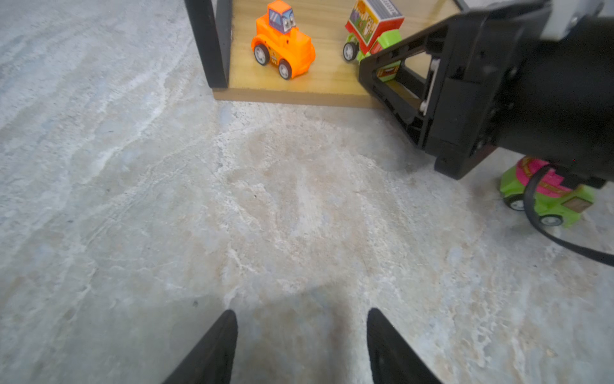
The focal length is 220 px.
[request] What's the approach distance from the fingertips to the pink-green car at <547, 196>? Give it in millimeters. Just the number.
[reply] 61
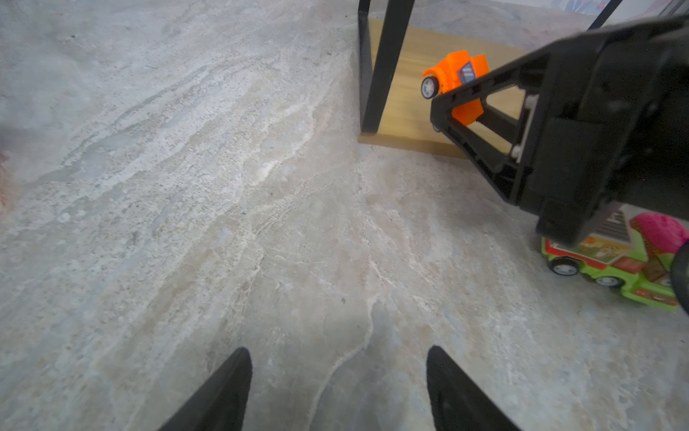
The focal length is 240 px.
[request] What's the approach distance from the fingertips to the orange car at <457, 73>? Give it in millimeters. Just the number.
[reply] 112
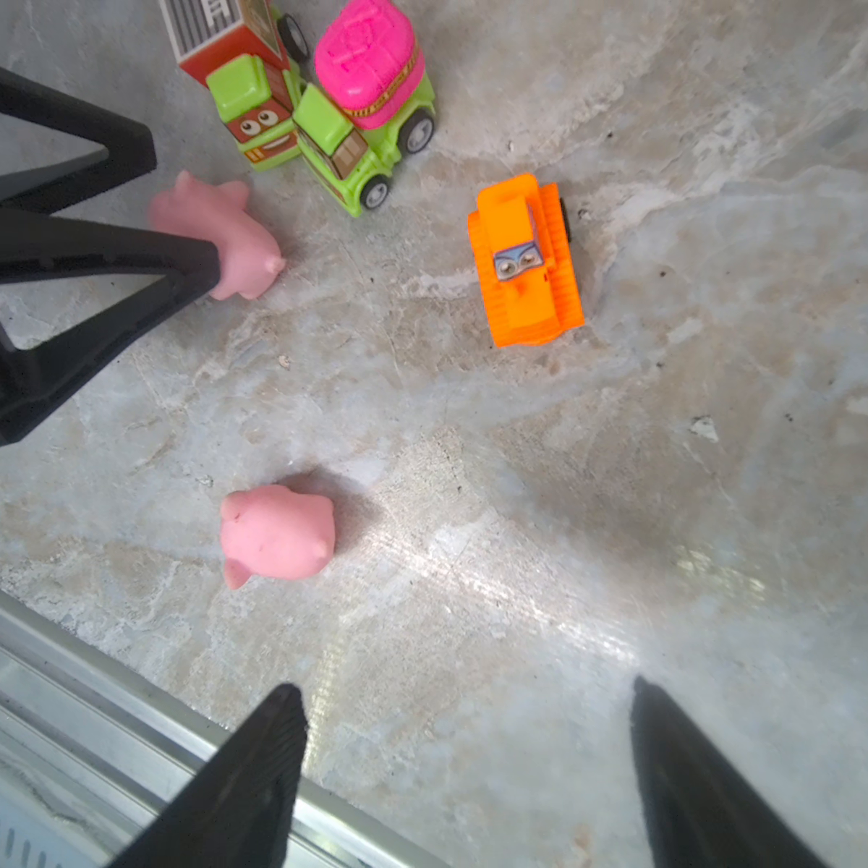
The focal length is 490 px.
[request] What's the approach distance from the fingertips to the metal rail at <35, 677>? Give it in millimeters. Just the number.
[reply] 106
